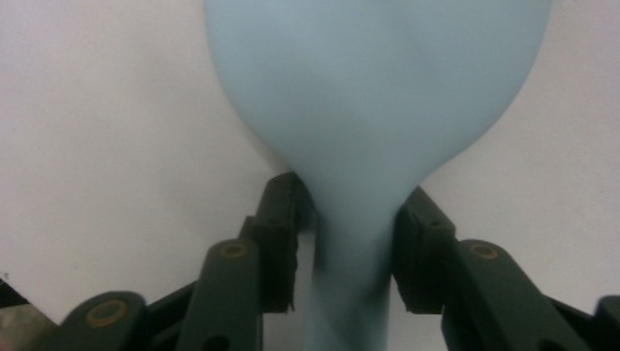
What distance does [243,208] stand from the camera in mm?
118

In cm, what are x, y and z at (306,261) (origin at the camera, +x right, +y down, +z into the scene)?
(-0.1, 2.8, 10.5)

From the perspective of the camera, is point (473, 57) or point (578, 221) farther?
point (578, 221)

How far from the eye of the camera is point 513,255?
11.9 cm

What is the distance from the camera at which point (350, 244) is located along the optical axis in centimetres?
8.4

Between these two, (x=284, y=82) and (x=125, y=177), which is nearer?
(x=284, y=82)

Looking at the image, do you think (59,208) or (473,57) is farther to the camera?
(59,208)

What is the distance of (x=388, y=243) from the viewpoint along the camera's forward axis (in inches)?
3.33

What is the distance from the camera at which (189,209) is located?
0.390 ft

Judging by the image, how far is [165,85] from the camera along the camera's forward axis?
0.348ft

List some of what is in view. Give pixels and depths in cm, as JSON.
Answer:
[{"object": "pale blue spoon", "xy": [372, 110], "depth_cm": 8.0}]

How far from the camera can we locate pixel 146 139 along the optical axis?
111 millimetres

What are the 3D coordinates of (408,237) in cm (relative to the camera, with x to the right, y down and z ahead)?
(2.4, 1.5, 7.5)

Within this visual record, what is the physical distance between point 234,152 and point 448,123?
7.0 centimetres

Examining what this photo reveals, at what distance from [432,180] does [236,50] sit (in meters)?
0.08

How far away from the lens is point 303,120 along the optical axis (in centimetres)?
8.4

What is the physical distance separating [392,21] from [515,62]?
0.04 metres

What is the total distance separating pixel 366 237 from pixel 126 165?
0.290ft
